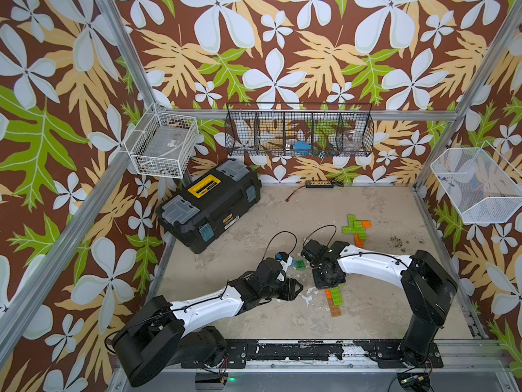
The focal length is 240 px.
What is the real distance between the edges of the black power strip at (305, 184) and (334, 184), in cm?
14.8
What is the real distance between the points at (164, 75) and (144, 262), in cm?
68.5
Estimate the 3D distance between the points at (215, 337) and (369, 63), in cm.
99.1
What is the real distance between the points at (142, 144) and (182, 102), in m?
0.24
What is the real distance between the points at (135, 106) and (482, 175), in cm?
124.5
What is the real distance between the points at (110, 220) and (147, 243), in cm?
21.9
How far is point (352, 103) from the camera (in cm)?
93.0
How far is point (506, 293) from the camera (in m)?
0.74
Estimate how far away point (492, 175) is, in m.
0.80
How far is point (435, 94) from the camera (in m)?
0.91
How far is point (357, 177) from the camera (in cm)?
124.4
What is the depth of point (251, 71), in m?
0.84
